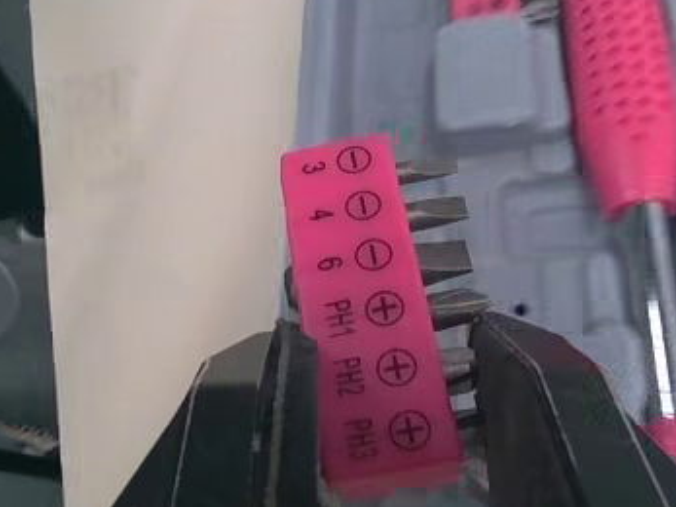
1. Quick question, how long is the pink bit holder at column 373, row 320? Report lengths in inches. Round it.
2 in
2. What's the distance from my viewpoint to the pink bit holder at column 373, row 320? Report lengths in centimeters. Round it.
10 cm
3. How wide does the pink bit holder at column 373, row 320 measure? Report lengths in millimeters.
16 mm
